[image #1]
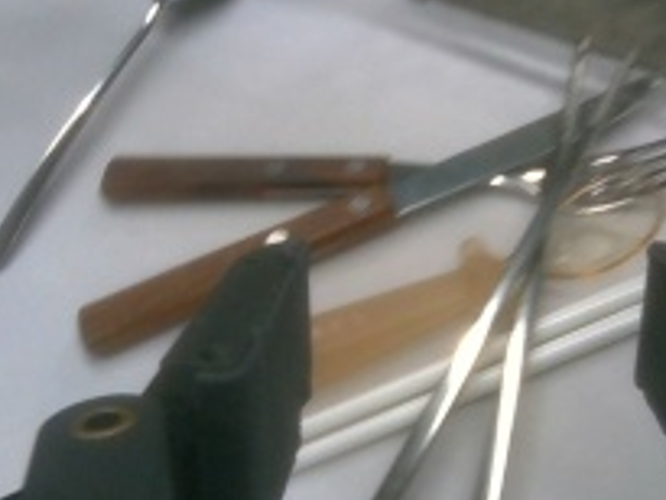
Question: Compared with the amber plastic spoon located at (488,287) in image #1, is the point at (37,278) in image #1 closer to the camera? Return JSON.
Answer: {"value": false}

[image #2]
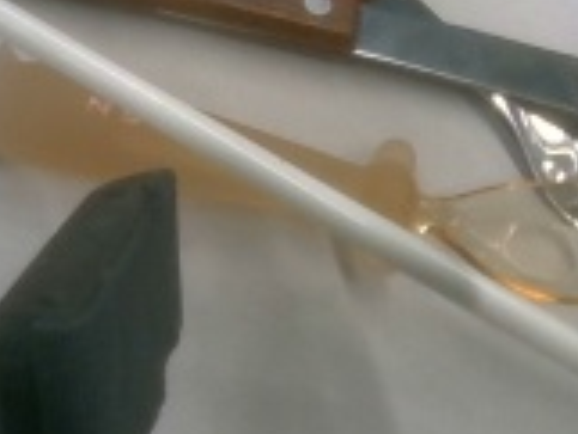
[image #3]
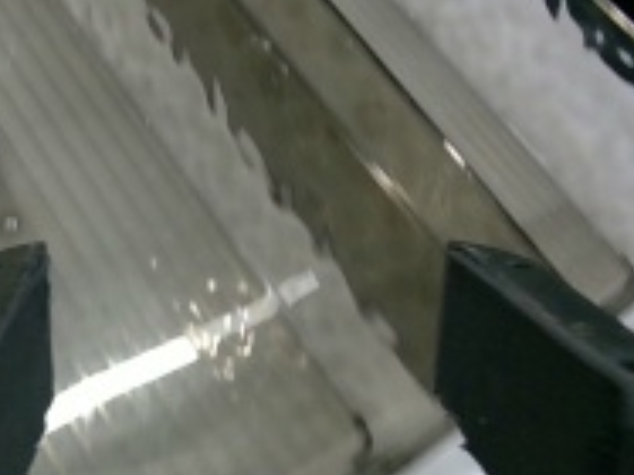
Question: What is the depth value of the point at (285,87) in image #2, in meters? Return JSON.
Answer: {"value_m": 0.160}

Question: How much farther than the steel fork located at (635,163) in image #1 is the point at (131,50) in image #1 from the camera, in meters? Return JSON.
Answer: {"value_m": 0.084}

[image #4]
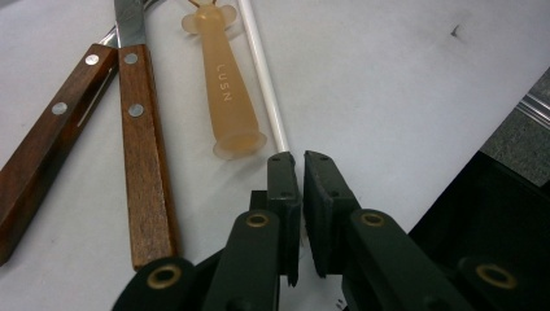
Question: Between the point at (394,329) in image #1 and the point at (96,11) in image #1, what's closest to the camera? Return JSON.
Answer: {"value": "point at (394,329) in image #1"}

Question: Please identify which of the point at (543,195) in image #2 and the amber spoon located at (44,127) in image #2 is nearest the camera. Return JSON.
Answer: {"value": "amber spoon located at (44,127) in image #2"}

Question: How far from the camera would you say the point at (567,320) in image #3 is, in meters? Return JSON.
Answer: {"value_m": 0.086}

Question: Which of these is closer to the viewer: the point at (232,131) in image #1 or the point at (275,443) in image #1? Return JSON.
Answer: {"value": "point at (275,443) in image #1"}

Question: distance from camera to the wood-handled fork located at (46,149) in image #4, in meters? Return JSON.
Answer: {"value_m": 0.108}

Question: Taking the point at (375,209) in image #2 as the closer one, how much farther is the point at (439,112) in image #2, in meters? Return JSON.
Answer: {"value_m": 0.023}

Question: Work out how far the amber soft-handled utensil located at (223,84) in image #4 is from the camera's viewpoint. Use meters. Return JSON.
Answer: {"value_m": 0.112}

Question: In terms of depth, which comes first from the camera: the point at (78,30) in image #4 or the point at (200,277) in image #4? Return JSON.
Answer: {"value": "point at (200,277) in image #4"}

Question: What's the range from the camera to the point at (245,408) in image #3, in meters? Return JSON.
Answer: {"value_m": 0.242}

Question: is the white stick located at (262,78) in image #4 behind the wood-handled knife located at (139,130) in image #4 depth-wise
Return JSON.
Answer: {"value": true}

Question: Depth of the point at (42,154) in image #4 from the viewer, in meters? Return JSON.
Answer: {"value_m": 0.107}

